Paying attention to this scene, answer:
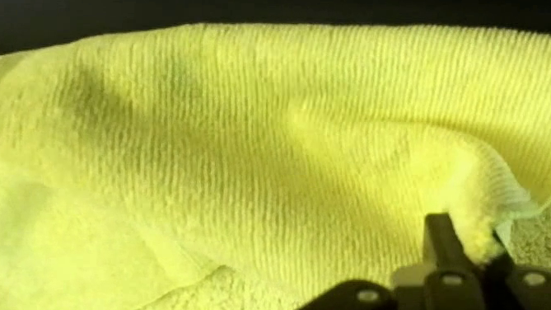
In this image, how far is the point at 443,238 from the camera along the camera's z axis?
0.146m

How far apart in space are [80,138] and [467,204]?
4.81 inches

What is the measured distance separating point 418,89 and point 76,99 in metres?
0.109

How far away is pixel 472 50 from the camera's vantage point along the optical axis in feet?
0.563

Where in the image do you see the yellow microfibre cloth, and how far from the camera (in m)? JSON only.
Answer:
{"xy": [215, 143], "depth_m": 0.197}

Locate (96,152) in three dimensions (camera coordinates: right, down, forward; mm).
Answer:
(-56, 0, 200)

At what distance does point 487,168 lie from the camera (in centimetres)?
15.9

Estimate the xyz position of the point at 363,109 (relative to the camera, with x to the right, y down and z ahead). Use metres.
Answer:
(0.027, -0.014, 0.186)

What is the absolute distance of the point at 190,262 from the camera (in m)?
0.223

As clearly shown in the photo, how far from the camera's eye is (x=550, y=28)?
17.3 centimetres

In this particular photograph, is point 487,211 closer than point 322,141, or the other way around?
point 487,211

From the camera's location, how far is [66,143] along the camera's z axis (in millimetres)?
202

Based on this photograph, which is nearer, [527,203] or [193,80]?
[527,203]

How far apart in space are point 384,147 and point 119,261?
0.372ft

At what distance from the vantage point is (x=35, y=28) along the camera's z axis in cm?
22.2

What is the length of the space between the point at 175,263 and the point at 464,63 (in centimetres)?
12.5

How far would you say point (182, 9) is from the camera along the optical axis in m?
0.202
